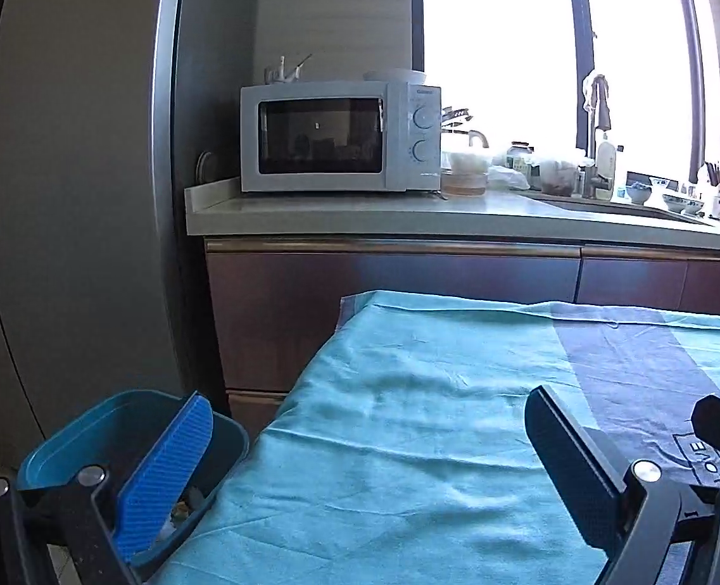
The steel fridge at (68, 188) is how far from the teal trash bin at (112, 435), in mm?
469

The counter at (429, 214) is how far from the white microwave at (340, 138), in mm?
297

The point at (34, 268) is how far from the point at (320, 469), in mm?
752

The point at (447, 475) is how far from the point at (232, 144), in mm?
946

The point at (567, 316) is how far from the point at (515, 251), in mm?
273

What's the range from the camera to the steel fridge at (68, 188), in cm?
53.9

